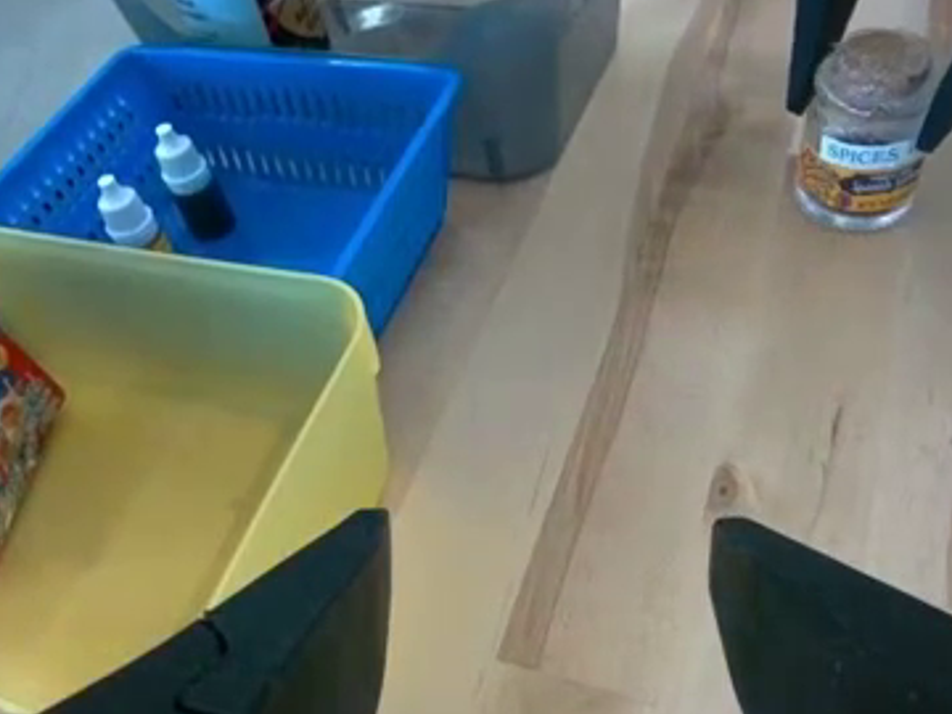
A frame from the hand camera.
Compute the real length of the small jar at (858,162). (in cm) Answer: Approximately 6.4 cm.
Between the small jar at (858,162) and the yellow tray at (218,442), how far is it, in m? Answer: Approximately 0.232 m.
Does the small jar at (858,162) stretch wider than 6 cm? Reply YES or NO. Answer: NO.
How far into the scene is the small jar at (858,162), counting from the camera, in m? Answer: Approximately 0.280 m.
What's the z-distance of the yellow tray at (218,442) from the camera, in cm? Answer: Approximately 28.9 cm.
